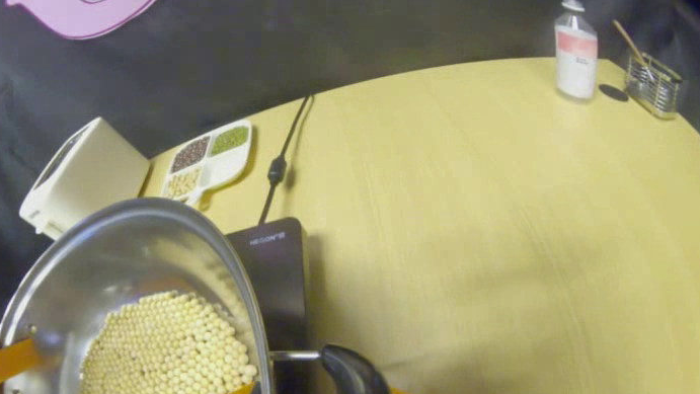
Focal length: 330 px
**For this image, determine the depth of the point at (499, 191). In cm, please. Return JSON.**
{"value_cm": 30.6}

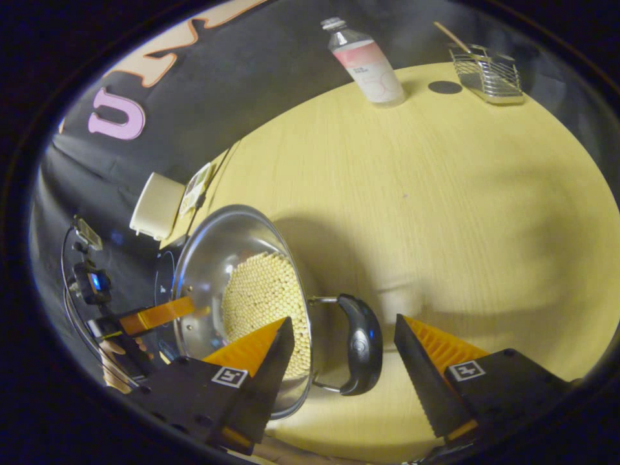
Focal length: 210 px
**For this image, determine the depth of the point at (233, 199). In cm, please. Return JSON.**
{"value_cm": 39.0}

